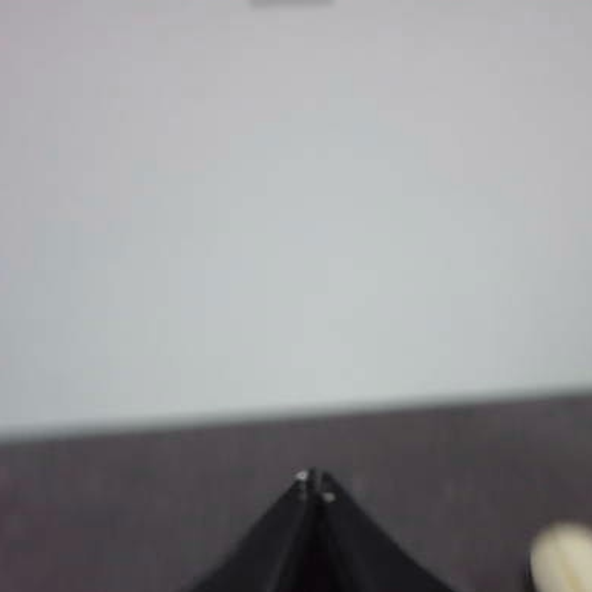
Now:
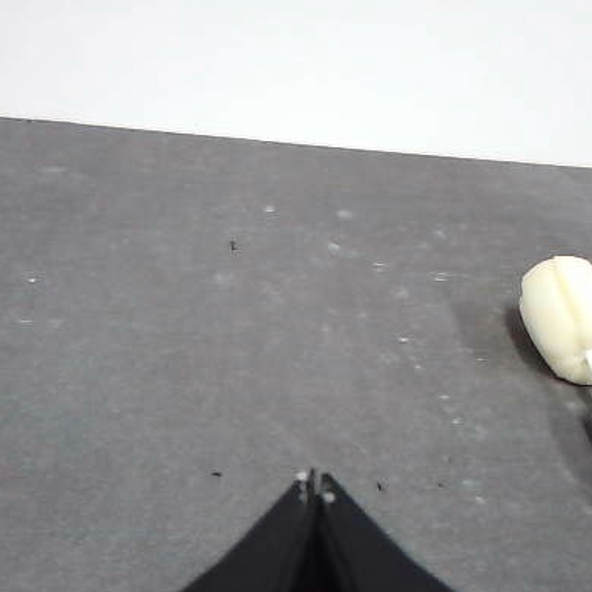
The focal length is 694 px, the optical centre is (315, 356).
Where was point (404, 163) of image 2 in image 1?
[407, 414]
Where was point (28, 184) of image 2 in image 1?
[73, 502]
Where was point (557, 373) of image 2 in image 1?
out of view
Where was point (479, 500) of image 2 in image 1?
out of view
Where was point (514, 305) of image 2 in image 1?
[529, 569]
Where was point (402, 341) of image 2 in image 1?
out of view
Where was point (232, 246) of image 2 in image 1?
hidden
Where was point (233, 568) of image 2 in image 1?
on the gripper
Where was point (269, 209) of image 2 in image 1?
hidden
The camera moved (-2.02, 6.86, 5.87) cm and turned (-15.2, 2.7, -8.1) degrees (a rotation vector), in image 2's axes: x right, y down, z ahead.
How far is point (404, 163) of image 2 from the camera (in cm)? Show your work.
In image 1: (407, 414)
Lens distortion: small
Without the rotation = (407, 414) rotated by (15.2, -2.7, 8.1) degrees = (379, 239)
Shift in y = 239 - 163 = 76 px
Pixels from centre = 239 - 356 = -117 px
Depth = (focal length * move down - pixels from centre * move ahead) / shift = (694 * 6.86 - (-117) * 5.87) / 76 = (4760.84 - (-686.79)) / 76 = 5447.63 / 76 = 71.7 cm
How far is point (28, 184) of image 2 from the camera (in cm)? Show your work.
In image 1: (73, 502)
Lens distortion: small
Without the rotation = (73, 502) rotated by (15.2, -2.7, 8.1) degrees = (34, 279)
Shift in y = 279 - 184 = 95 px
Pixels from centre = 279 - 356 = -77 px
Depth = (focal length * move down - pixels from centre * move ahead) / shift = (694 * 6.86 - (-77) * 5.87) / 95 = (4760.84 - (-451.99)) / 95 = 5212.83 / 95 = 54.9 cm
